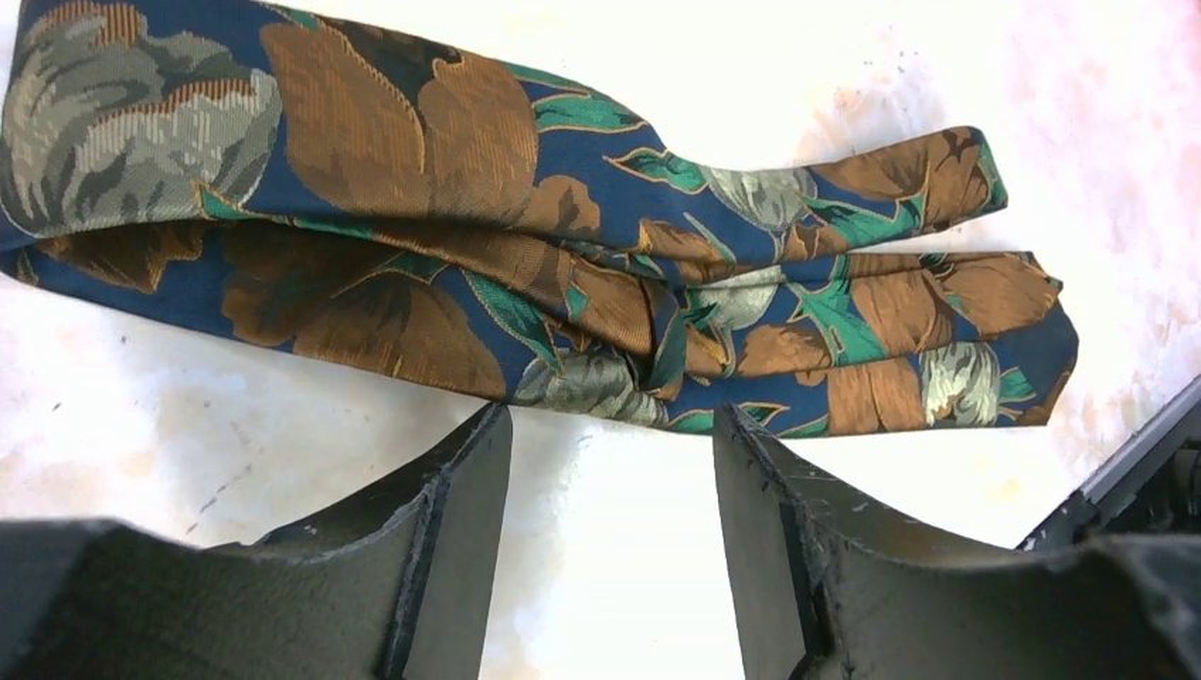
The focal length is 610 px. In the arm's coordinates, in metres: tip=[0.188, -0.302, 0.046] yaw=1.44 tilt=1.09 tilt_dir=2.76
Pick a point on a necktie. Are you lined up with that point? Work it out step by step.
Necktie: pixel (319, 187)
Spot straight below the gripper: (557, 424)
Gap right in the picture ~ -0.068 m
Gap up in the picture ~ 0.041 m
Picture right, in the arm's axes = (cos(yaw), sin(yaw)) = (cos(1.44), sin(1.44)) = (0.130, 0.991)
Picture up, in the arm's axes = (-sin(yaw), cos(yaw)) = (-0.991, 0.130)
Move = gap right * picture right + gap up * picture up = -0.068 * (0.130, 0.991) + 0.041 * (-0.991, 0.130) = (-0.049, -0.062) m
Target = tip + move = (0.188, -0.302) + (-0.049, -0.062) = (0.139, -0.364) m
Length of the move = sqrt((-0.049)**2 + (-0.062)**2) = 0.079 m
Lined up (within 0.02 m)? 0.079 >= 0.02, so no
